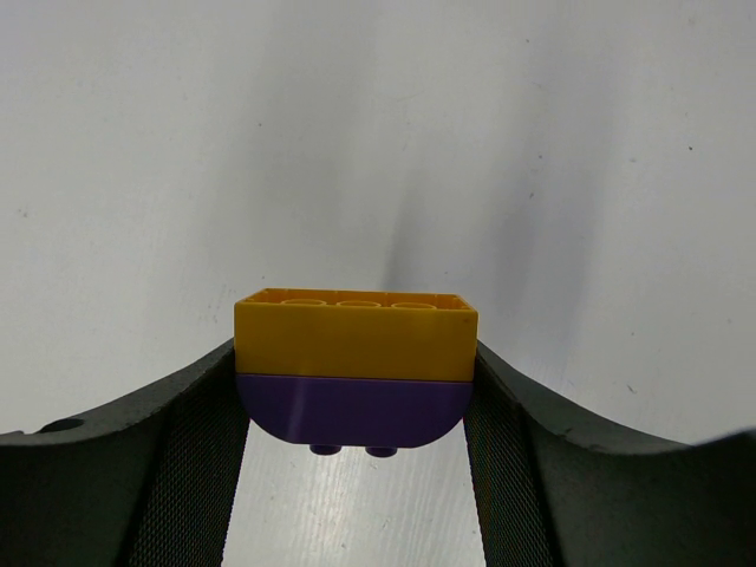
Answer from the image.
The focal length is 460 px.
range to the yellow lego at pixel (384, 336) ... 4.7in
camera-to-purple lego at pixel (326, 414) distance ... 4.8in
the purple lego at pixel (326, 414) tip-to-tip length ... 2.2in
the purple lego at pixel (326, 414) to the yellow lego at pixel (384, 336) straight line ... 1.0in
